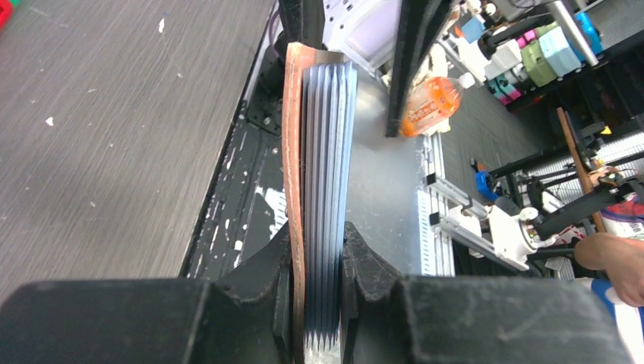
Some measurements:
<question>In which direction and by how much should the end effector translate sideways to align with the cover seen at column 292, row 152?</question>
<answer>left by 0.6 centimeters</answer>
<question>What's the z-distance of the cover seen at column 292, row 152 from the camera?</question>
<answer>9.4 centimeters</answer>
